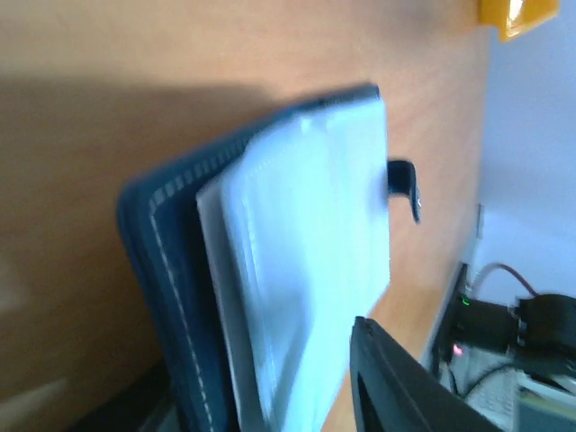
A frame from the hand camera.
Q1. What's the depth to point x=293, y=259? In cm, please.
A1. 10 cm or so.

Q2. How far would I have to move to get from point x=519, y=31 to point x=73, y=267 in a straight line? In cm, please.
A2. About 51 cm apart.

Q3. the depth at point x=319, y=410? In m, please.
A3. The depth is 0.12 m.

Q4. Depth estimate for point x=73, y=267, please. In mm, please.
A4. Roughly 65 mm from the viewpoint.

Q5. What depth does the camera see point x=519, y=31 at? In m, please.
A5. Somewhere near 0.41 m.

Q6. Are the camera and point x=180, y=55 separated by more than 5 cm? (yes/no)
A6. yes

